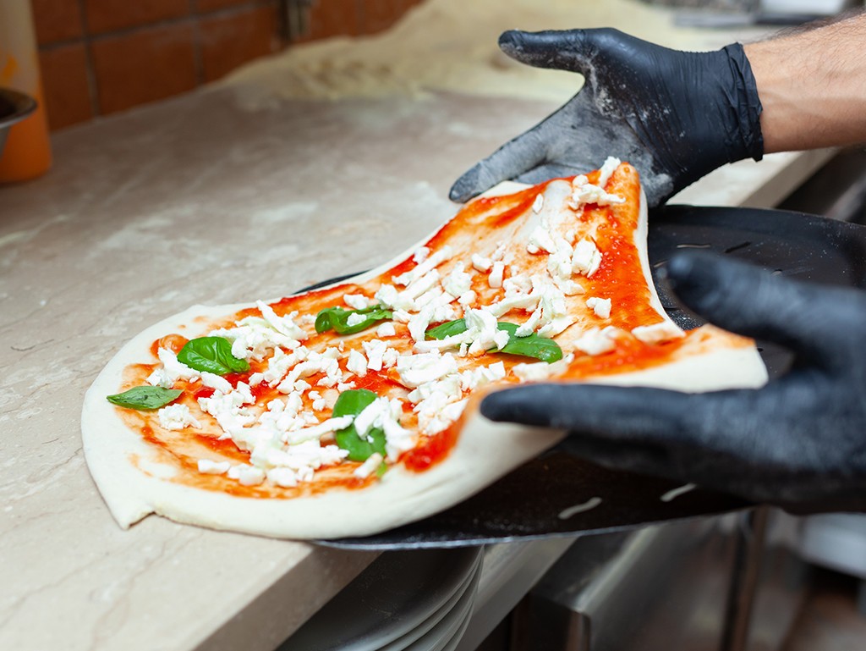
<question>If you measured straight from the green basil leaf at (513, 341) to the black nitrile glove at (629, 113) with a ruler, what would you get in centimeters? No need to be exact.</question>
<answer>25</answer>
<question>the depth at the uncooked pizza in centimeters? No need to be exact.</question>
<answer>70</answer>
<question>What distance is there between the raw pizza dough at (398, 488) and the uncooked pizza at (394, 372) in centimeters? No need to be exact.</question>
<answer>11</answer>
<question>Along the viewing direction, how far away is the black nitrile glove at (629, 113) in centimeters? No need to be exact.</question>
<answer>89</answer>
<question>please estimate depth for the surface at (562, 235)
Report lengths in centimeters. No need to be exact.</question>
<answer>79</answer>
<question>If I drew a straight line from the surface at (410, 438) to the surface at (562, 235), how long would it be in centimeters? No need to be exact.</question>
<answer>21</answer>
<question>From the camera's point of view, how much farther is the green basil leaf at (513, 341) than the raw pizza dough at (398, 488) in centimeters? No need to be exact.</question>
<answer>9</answer>
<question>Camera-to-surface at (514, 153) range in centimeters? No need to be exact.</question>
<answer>90</answer>
